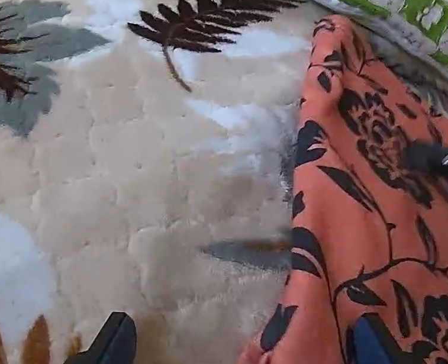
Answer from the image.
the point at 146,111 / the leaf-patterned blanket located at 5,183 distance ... 8 centimeters
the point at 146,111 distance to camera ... 18 centimeters
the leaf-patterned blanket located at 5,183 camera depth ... 14 centimeters
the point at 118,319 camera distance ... 10 centimeters
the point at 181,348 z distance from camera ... 12 centimeters
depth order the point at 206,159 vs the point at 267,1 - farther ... The point at 267,1
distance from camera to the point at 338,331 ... 11 centimeters
